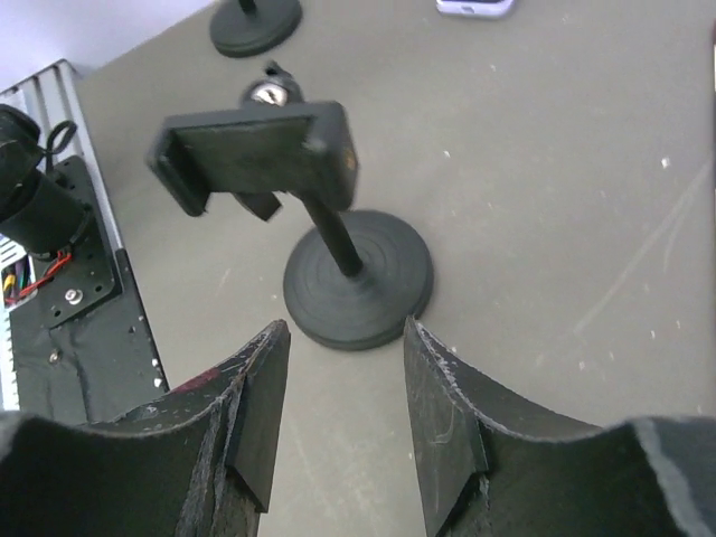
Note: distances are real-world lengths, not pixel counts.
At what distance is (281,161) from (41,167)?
418 mm

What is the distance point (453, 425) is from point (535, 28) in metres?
0.450

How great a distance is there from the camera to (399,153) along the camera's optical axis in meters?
0.379

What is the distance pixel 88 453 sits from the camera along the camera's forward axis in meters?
0.040

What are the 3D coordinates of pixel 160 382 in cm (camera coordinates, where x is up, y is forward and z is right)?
(-8.3, 33.0, -14.9)

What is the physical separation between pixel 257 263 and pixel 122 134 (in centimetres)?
25.8

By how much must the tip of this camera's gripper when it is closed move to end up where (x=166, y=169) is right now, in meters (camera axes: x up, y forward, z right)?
(0.058, 0.012, -0.067)

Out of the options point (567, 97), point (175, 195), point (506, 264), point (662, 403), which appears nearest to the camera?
point (175, 195)

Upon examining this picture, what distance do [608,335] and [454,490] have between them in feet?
0.806

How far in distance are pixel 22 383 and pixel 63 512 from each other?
0.407 meters

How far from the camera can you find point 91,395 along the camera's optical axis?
1.097ft

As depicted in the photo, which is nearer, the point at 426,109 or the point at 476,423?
the point at 476,423

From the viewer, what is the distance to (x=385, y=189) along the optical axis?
14.37 inches

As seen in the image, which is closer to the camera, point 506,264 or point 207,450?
point 207,450

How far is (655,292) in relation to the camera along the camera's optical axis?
0.280 meters

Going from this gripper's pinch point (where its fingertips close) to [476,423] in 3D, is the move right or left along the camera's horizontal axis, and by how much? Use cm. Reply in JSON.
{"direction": "right", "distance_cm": 2.2}

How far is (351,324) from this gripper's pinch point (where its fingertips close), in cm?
15.7

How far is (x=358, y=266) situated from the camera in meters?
0.312

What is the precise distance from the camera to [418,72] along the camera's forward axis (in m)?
0.419

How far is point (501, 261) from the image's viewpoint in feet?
1.028

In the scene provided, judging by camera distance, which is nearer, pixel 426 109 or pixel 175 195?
pixel 175 195

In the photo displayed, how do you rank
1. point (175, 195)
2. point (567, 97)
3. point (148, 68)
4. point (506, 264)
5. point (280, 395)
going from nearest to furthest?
point (280, 395) → point (175, 195) → point (506, 264) → point (567, 97) → point (148, 68)

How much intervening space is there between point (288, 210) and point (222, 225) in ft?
0.204

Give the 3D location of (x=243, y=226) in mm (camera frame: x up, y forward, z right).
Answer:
(40, 382, -100)

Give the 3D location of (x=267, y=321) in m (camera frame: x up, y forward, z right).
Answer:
(-0.038, 0.334, -0.068)

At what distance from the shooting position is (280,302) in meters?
0.340

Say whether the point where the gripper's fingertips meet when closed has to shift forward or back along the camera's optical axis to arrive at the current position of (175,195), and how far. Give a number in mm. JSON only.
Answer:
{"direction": "forward", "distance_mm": 22}
